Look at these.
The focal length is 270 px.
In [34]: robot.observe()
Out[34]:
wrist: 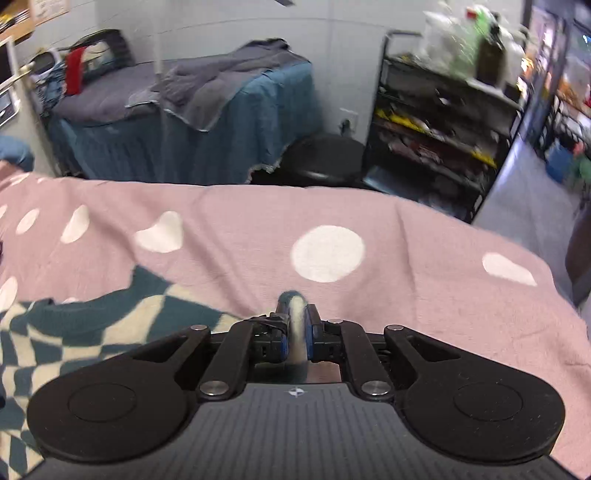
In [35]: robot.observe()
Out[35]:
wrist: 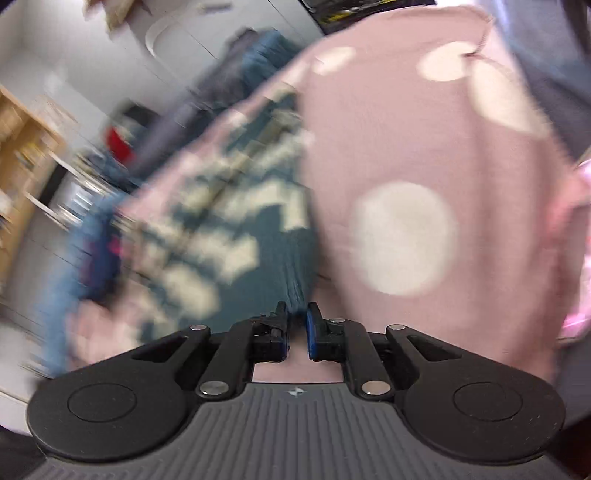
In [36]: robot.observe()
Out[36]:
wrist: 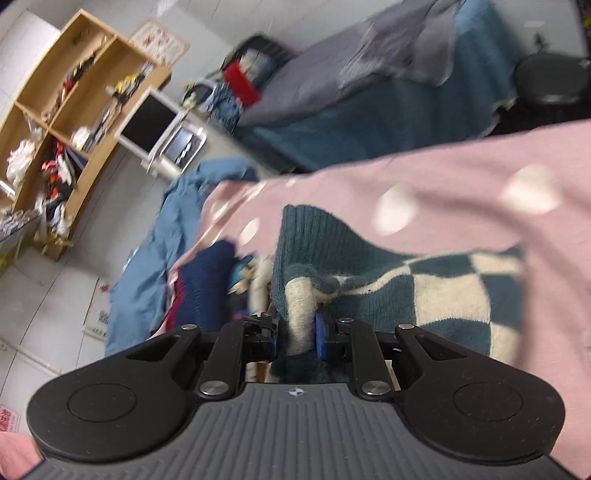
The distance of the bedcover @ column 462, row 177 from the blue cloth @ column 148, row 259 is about 93 centimeters.
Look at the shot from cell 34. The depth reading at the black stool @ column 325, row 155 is 88 centimeters.
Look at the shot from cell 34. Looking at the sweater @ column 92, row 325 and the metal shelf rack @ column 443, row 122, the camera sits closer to the sweater.
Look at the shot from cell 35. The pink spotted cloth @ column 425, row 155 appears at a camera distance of 18 centimeters.
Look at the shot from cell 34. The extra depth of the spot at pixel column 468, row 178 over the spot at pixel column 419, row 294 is 36 centimeters.
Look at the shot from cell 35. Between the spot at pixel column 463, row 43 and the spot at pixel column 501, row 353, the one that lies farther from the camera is the spot at pixel column 463, row 43.
